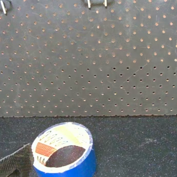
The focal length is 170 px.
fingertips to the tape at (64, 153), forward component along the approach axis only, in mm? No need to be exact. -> roughly 129 millimeters
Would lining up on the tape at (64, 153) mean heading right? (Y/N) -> N
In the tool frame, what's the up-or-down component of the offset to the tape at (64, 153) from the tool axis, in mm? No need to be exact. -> down by 152 millimeters
